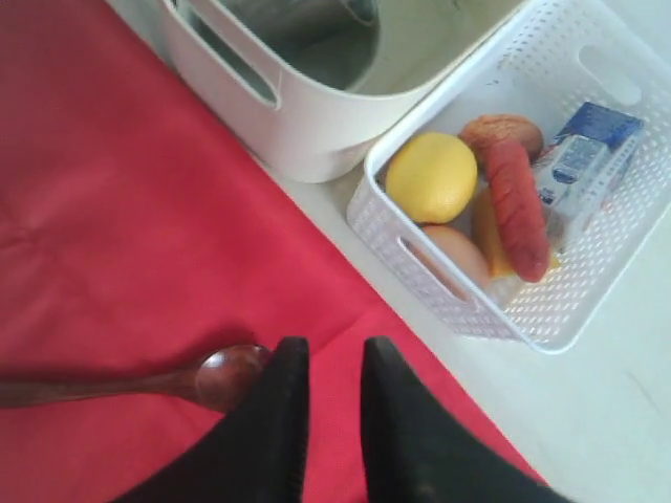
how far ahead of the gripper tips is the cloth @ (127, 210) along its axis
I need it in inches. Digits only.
8.1
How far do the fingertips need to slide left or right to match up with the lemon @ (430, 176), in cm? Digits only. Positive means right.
6.1
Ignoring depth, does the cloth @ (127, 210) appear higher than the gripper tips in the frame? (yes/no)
Yes.
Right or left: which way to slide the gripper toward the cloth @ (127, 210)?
left
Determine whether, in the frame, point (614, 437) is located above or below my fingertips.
Below.
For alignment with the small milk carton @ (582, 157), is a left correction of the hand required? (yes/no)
No.
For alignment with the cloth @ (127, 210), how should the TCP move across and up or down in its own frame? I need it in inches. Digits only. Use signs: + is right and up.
(-5.0, -1.0)
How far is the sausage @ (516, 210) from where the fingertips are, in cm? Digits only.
23.2
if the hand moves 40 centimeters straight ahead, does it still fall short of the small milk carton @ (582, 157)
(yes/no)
No.
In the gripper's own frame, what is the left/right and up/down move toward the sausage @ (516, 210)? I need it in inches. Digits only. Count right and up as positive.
(4.4, -1.0)
